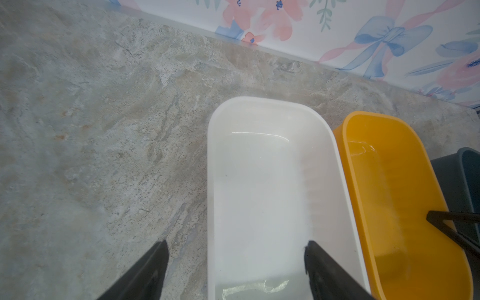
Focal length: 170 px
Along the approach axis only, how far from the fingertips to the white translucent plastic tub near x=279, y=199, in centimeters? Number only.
12.2
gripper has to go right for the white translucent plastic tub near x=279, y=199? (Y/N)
Y
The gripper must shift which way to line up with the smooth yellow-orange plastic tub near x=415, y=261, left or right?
right
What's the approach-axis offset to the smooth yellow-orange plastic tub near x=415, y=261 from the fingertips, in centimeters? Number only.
8.7
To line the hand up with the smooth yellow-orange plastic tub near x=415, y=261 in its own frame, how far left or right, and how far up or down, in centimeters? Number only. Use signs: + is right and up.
(26.2, -15.0)
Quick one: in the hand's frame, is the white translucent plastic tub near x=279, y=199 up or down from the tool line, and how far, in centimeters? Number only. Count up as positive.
-7.1
